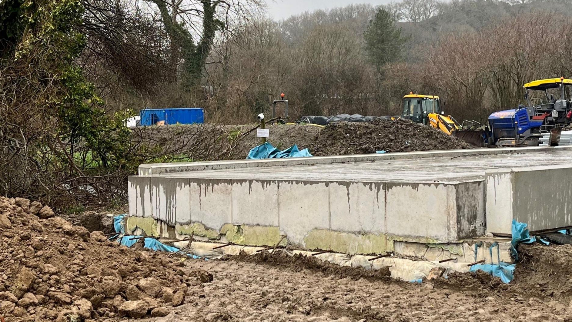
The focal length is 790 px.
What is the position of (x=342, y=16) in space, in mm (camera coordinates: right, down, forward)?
(4631, -11709, 63703)

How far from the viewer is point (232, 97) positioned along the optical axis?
36.5m

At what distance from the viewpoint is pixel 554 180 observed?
596 centimetres

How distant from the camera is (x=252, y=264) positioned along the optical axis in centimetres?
676

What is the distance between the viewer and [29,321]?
4.97 metres

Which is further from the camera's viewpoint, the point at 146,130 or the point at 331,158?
the point at 146,130

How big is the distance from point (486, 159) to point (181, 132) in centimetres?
988

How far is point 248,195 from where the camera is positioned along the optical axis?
282 inches

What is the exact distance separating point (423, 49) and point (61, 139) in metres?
52.4

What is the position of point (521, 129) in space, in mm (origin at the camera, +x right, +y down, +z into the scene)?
(7216, -980, 24100)

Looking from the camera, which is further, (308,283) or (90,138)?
(90,138)

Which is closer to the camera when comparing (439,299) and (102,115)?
(439,299)

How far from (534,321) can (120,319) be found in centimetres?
258

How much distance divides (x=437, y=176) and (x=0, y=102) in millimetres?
5911

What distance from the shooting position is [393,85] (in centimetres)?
4920

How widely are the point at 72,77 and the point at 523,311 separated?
8.99m

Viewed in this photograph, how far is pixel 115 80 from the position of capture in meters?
16.4

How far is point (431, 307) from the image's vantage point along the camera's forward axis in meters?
5.09

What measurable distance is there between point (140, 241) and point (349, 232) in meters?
2.68

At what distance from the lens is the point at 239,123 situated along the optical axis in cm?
3104

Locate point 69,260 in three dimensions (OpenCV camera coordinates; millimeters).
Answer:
(-1567, 715, 5895)

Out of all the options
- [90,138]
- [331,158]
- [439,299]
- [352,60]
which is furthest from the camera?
[352,60]

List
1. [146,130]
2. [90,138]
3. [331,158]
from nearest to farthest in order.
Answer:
[331,158]
[90,138]
[146,130]
